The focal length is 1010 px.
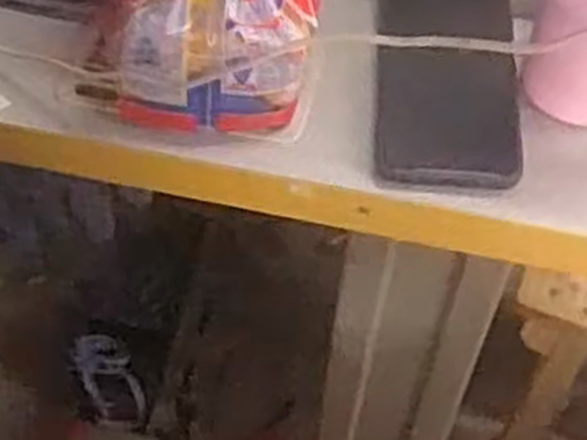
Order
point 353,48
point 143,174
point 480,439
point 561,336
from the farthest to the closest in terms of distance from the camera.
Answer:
point 480,439
point 561,336
point 353,48
point 143,174

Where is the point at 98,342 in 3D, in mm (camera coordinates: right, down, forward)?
(-219, 138, 1132)

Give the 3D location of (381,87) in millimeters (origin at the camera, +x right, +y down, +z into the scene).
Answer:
(67, -101, 777)

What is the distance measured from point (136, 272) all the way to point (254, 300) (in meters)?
0.158

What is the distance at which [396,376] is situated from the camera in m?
0.895

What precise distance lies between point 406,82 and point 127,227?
61.7cm

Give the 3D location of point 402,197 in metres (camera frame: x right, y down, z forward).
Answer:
(0.059, -0.012, 0.558)

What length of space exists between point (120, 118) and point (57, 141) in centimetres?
4.1

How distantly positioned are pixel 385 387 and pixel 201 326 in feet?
1.418

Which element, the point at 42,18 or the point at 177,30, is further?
the point at 42,18

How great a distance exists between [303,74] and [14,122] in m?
0.172

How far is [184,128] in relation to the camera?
0.569 m

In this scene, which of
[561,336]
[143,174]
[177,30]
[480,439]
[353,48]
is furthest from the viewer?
[480,439]

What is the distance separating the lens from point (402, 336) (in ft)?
2.861

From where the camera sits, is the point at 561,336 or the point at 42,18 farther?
the point at 561,336

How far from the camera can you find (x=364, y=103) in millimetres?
791

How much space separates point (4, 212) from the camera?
43.80 inches

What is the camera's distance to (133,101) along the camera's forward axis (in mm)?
559

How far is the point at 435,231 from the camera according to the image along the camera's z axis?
0.567m

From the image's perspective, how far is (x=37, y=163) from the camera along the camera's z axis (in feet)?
1.955

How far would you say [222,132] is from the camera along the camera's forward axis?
572 mm

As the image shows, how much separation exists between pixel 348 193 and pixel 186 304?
29.69 inches

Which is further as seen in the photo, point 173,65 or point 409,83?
point 409,83
